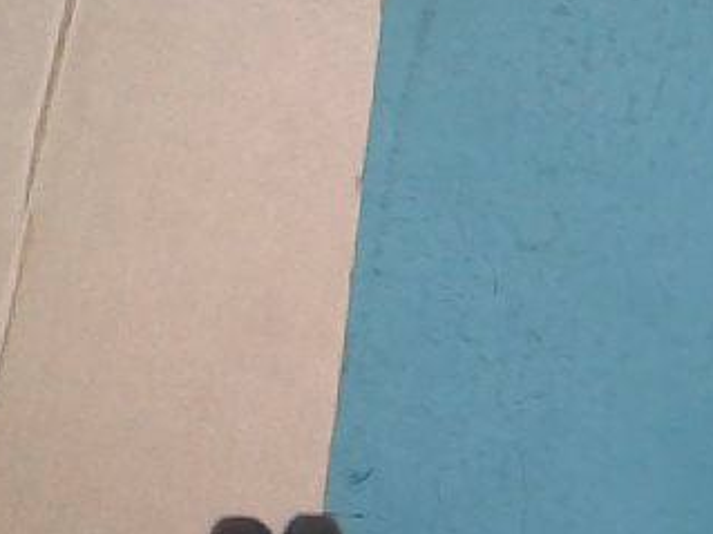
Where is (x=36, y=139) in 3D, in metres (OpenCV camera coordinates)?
(-0.098, -0.039, 0.334)

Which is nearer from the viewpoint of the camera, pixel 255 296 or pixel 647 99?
pixel 255 296

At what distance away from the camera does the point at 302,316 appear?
1.052 ft

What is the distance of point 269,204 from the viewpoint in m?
0.335

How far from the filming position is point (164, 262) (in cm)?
32.2

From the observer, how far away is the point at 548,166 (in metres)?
0.353

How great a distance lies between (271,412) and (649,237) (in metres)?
0.129

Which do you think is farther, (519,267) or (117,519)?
(519,267)

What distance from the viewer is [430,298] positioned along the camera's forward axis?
329 mm

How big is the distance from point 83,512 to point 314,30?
0.566 feet

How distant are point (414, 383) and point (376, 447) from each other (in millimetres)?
23

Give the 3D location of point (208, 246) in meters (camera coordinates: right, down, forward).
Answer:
(-0.044, -0.006, 0.326)

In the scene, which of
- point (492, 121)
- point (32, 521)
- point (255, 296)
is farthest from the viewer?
point (492, 121)

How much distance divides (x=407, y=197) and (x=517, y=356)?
59mm

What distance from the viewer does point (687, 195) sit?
13.94 inches

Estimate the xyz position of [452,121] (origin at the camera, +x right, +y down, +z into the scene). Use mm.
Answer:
(30, -46, 356)

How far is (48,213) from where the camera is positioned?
324 millimetres

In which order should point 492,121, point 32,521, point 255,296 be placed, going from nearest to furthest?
point 32,521 < point 255,296 < point 492,121

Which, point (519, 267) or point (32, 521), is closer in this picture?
point (32, 521)

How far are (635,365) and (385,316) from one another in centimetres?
7.3

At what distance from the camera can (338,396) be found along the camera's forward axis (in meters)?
0.313

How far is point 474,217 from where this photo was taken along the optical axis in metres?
0.342

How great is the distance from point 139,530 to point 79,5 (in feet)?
0.570
